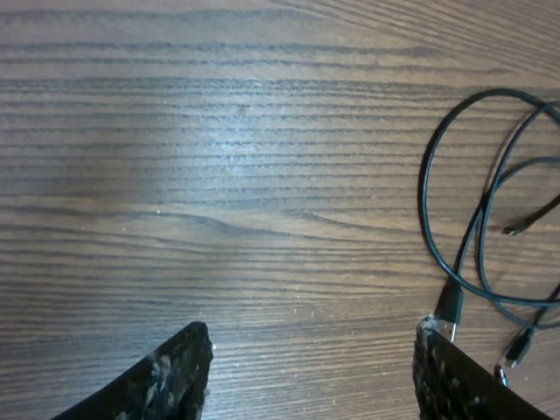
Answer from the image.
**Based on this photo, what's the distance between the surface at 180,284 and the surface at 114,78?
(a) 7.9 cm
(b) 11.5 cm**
b

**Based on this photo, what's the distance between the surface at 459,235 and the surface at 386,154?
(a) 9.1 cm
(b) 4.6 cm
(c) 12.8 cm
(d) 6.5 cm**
a

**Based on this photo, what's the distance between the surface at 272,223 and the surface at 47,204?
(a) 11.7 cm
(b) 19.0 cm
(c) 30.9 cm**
a

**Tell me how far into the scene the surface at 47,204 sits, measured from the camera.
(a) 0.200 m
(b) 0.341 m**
a

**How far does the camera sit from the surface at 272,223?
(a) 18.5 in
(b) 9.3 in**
b

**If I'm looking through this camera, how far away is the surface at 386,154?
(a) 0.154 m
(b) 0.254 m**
b

